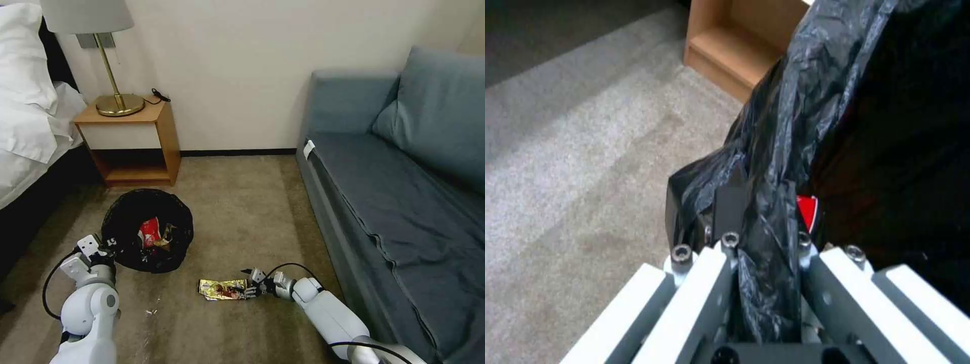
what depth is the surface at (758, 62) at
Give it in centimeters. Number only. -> 84.5
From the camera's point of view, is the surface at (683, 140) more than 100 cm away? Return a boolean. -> false
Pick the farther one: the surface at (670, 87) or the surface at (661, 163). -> surface at (670, 87)
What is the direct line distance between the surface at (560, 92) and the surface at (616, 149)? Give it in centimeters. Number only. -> 19.2
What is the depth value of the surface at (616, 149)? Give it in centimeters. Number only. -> 55.1
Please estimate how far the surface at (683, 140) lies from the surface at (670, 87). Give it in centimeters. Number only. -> 17.3
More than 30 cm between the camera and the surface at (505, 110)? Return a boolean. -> true
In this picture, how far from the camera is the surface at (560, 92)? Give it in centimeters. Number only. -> 59.1
